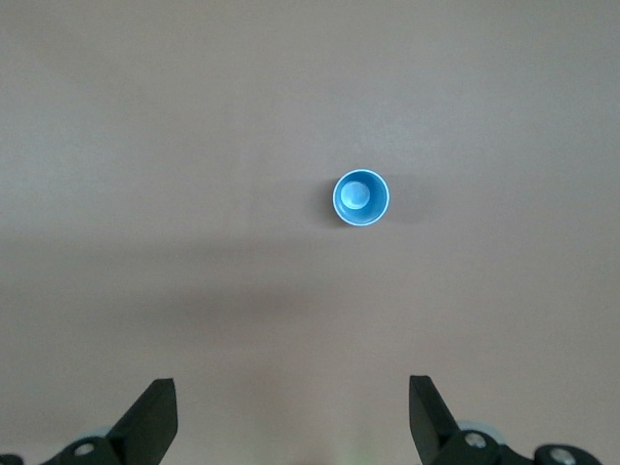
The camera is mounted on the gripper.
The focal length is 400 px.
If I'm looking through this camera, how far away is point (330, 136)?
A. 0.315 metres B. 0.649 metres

B

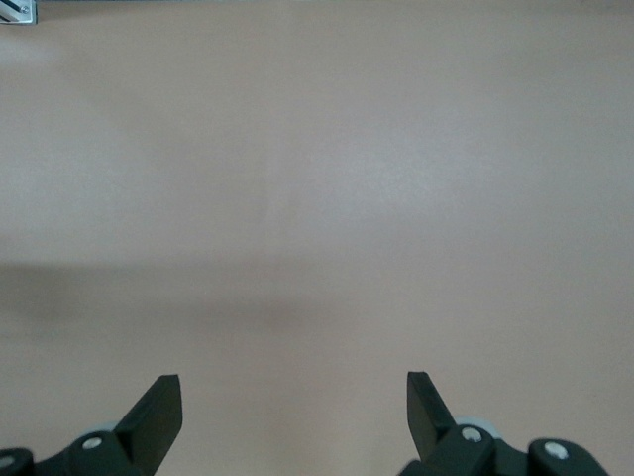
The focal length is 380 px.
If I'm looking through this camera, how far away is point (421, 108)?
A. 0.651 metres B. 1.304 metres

A

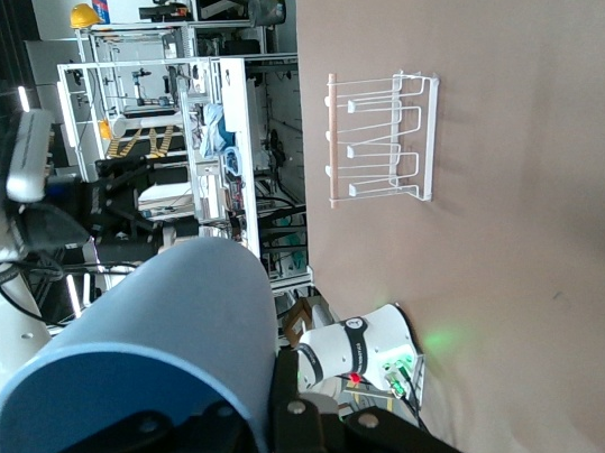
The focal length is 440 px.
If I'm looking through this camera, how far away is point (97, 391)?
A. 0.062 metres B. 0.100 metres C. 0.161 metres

C

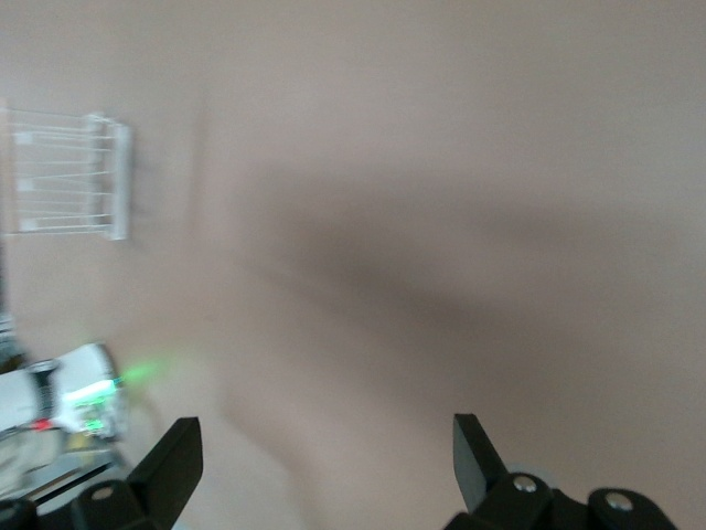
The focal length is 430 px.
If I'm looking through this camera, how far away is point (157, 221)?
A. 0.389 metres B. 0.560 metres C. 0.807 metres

C

